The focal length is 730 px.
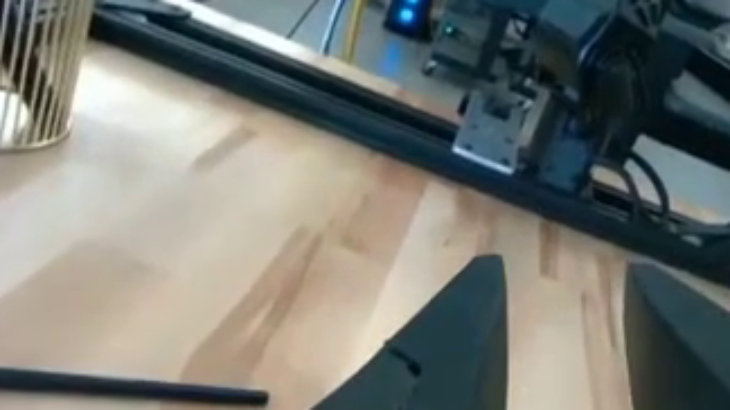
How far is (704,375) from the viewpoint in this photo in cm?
6.9

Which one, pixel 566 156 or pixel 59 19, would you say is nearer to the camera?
pixel 59 19

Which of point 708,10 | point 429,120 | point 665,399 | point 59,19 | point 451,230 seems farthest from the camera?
point 708,10

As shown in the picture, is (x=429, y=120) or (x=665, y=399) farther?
(x=429, y=120)

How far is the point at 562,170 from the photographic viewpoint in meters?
0.527

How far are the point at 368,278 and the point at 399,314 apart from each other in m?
0.030

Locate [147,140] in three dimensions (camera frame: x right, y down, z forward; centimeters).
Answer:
(-12.1, -3.8, 44.9)

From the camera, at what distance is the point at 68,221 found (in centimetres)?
35.7

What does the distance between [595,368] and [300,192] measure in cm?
19.8

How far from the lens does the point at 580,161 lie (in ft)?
1.712

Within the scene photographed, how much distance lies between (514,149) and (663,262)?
14.2 cm

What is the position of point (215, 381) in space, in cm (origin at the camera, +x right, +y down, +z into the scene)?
(-5.4, 6.6, 29.5)

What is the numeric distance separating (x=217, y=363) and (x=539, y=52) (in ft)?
1.079

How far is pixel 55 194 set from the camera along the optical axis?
0.374 metres

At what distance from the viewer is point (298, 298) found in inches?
13.99

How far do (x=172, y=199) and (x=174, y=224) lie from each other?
0.023m

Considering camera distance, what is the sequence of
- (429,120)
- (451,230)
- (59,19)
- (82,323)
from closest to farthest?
(82,323)
(59,19)
(451,230)
(429,120)

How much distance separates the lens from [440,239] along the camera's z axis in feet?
1.472

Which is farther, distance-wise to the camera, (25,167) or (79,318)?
(25,167)

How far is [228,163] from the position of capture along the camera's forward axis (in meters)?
0.453

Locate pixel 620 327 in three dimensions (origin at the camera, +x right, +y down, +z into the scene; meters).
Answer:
(0.152, 0.074, 0.418)

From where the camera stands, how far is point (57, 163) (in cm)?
39.8

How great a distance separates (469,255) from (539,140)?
0.130m
